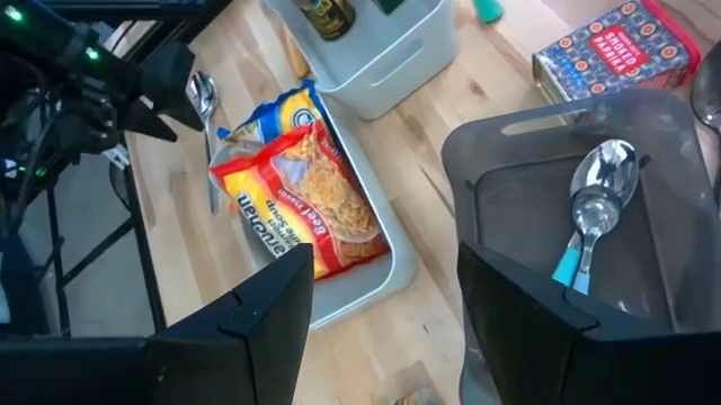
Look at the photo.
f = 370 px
Still short of the dark grey plastic bin at pixel (665,146) after the jaws advance 30 cm straight ahead? Answer yes or no.
=> no
On which side, left or right, of the fingers is the dark grey plastic bin at pixel (665,146)?
=> right
